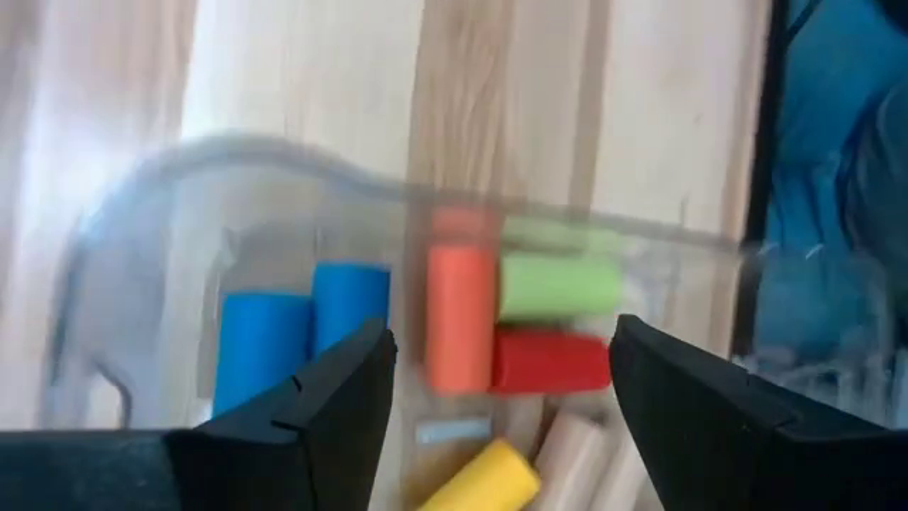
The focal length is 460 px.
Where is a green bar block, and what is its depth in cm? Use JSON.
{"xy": [556, 288], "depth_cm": 20.2}
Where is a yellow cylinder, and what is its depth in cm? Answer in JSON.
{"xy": [493, 484], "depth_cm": 20.4}
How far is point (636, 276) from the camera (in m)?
0.261
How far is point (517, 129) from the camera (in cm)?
22.7
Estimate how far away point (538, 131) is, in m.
0.232
